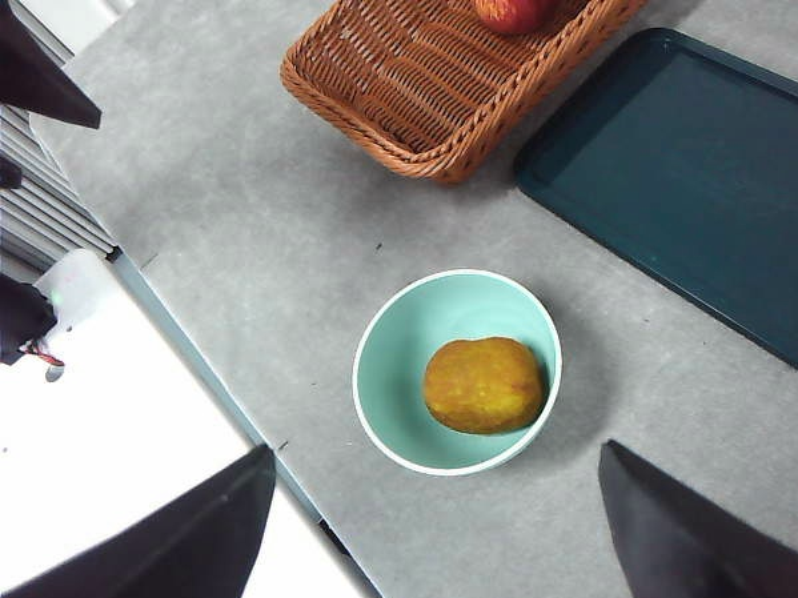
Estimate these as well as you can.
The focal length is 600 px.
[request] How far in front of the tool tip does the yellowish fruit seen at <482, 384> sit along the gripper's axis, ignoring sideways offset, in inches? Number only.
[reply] 7.7
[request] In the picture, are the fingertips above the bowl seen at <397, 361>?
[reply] no
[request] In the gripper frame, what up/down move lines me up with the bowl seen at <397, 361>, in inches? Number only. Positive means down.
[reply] 3.5
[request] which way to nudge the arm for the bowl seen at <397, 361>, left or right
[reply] left
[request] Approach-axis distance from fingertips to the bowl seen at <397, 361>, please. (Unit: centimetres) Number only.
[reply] 23.6
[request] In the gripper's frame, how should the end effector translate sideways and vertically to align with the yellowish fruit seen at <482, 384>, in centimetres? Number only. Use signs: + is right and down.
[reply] (2.5, 8.4)
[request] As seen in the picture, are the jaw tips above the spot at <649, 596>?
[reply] yes
